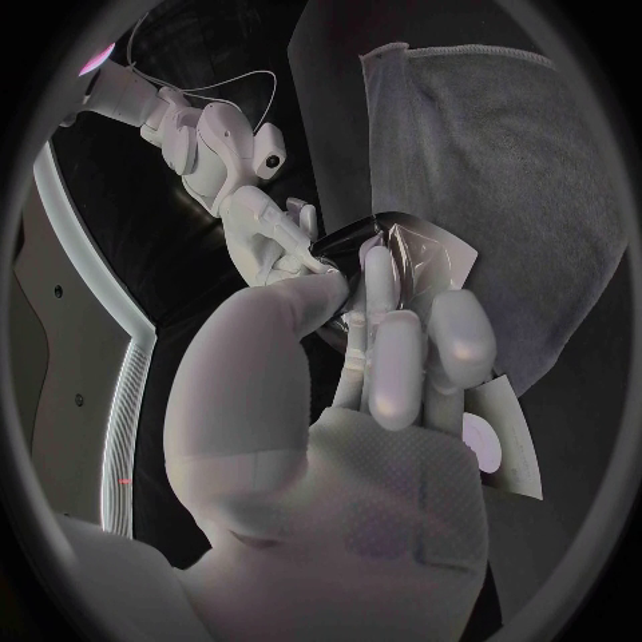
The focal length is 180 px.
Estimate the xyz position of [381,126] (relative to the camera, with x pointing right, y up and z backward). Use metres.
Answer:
(0.073, 0.198, -0.169)

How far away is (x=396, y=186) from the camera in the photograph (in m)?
0.20

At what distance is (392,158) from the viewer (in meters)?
0.18

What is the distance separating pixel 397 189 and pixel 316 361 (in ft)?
2.33

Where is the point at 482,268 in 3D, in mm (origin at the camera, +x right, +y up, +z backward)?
(146, 40, -125)

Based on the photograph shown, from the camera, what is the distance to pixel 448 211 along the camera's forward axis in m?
0.14

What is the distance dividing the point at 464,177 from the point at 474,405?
0.21m

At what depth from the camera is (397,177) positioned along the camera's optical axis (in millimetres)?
188

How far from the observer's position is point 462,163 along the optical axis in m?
0.10

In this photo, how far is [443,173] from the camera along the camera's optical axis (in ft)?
0.41

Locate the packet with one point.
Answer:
[355, 240]

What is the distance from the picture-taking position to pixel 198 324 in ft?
3.72

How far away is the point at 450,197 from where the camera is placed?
13.1 centimetres

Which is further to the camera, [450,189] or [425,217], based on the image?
[425,217]

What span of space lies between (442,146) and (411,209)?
8.3cm

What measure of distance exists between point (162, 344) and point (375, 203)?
1697 mm

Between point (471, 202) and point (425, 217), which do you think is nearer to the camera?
point (471, 202)
